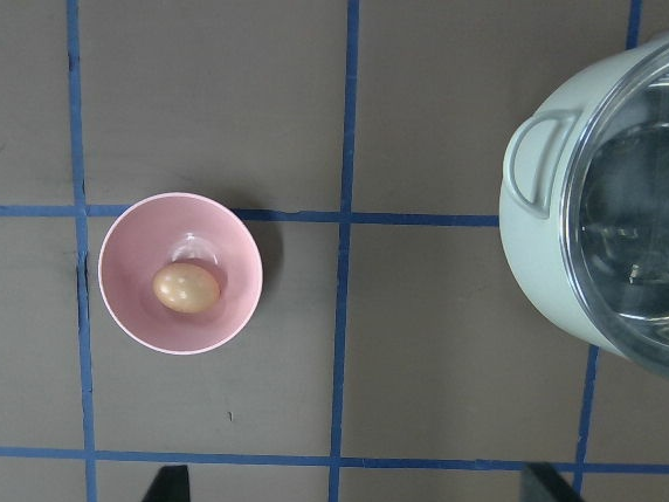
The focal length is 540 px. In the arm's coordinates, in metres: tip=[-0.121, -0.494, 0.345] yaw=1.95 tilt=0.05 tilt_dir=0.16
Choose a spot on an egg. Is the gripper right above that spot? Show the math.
Egg: at (186, 288)
Spot straight below the gripper: (327, 287)
Gap right in the image ~ -0.121 m
Gap up in the image ~ 0.006 m
Image right, in the arm's axes = (cos(yaw), sin(yaw)) = (cos(1.95), sin(1.95)) = (-0.370, 0.929)
Image up, in the arm's axes = (-sin(yaw), cos(yaw)) = (-0.929, -0.370)
Move = gap right * image right + gap up * image up = -0.121 * (-0.370, 0.929) + 0.006 * (-0.929, -0.370) = (0.039, -0.115) m
Target = tip + move = (-0.121, -0.494) + (0.039, -0.115) = (-0.082, -0.609) m
Length of the move = sqrt(0.039**2 + (-0.115)**2) = 0.121 m
Lined up (within 0.02 m)? 0.121 >= 0.02, so no
